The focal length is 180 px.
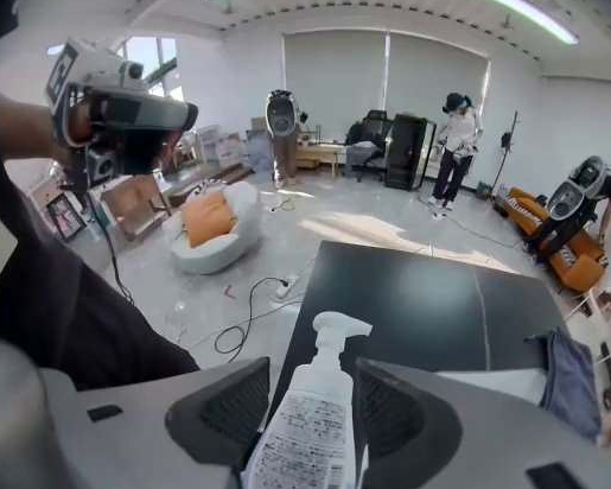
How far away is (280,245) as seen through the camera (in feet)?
5.00

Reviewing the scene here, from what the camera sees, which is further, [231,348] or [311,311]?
[231,348]

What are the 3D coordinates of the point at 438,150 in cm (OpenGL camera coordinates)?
(206.6, 157.0, -233.5)

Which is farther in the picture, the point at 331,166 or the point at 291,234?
the point at 331,166

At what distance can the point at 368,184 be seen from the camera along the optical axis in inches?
103.51

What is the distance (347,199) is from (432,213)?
109.0 centimetres

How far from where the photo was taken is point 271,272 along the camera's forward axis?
127.6cm

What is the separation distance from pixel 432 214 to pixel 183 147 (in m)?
4.48

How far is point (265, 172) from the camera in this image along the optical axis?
307.2cm

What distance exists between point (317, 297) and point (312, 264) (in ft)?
3.69

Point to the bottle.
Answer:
(305, 445)

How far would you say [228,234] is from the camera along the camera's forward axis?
49.19 inches

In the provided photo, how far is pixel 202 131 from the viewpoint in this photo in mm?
2854

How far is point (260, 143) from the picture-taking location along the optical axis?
2793 mm

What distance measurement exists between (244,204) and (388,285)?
1337 millimetres

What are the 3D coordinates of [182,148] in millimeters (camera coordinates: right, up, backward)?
(-2503, 2015, -3146)

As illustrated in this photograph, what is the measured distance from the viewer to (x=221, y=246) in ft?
3.90

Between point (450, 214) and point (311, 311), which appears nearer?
point (311, 311)
